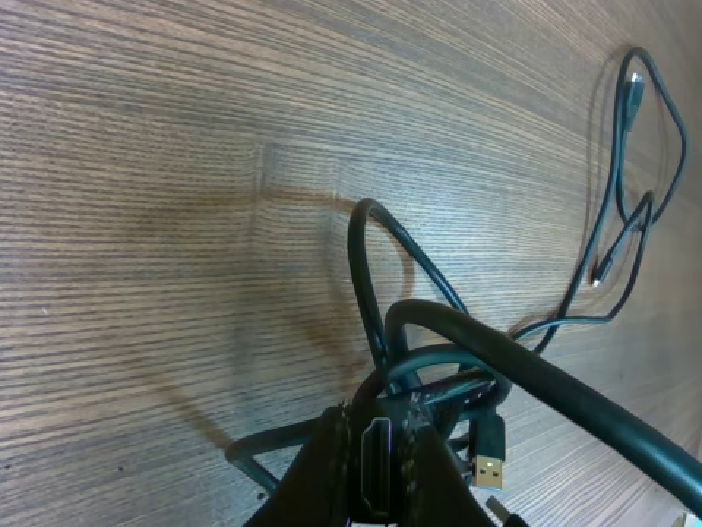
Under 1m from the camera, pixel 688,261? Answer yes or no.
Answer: yes
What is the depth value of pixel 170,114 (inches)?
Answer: Maybe 6.1in.
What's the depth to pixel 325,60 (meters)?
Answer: Its depth is about 0.188m.
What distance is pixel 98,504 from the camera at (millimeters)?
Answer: About 159mm.
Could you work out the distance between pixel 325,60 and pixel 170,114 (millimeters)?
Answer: It's about 67mm.
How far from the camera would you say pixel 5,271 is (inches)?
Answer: About 5.3in from the camera.
